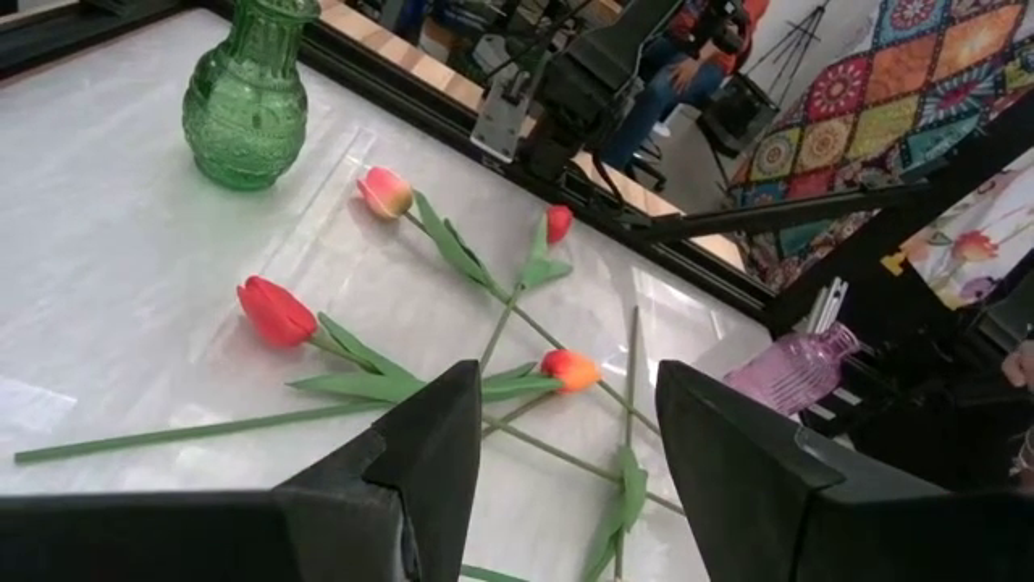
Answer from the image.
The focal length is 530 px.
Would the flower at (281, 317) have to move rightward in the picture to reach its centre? yes
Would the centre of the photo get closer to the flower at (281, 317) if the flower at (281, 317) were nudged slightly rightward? yes
